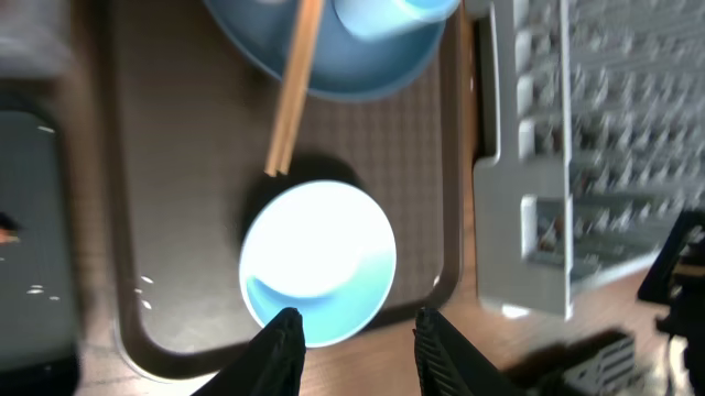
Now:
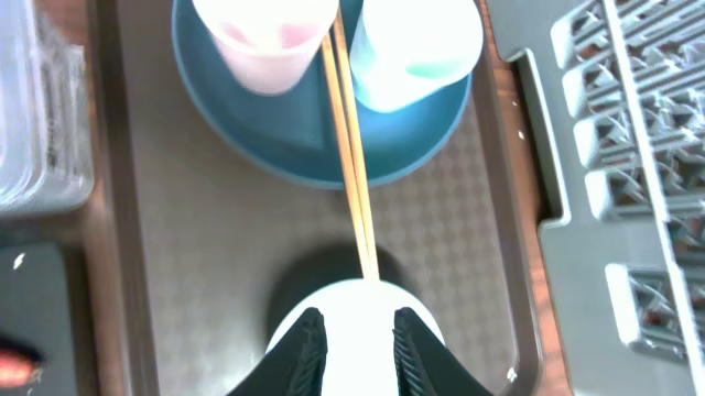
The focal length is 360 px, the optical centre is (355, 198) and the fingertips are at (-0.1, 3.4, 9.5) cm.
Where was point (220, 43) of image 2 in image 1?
out of view
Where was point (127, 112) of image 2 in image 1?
out of view
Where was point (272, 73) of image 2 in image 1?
out of view
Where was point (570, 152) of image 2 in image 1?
[510, 102]
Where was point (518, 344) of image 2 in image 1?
[445, 257]
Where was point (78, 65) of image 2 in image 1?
out of view
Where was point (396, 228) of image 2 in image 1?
[360, 148]
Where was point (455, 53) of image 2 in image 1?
out of view
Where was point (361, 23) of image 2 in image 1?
out of view
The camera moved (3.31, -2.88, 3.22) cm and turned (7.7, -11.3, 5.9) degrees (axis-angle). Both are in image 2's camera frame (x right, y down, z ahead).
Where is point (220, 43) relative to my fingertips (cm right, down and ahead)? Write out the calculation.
In image 1: out of view, so can't triangulate
Depth ≈ 19.0 cm
Right of the camera = (x - centre x) · depth / focal length = (220 - 355) · 19.0 / 360 = -7.1 cm
Down from the camera = (y - centre y) · depth / focal length = (43 - 198) · 19.0 / 360 = -8.2 cm
From the fingertips = (right, down, depth) - fingertips = (-7.1, -8.2, 19.0) - (-0.1, 3.4, 9.5) = (-7.0, -11.6, 9.5) cm
Between the fingers? no
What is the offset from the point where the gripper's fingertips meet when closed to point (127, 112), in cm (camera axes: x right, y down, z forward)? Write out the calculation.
In image 1: out of view, so can't triangulate
Depth ≈ 24.2 cm
Right of the camera ≈ -15.5 cm
Down from the camera ≈ -5.9 cm
From the fingertips = (right, down, depth) - fingertips = (-15.5, -5.9, 24.2) - (-0.1, 3.4, 9.5) = (-15.4, -9.3, 14.7) cm
Between the fingers? no
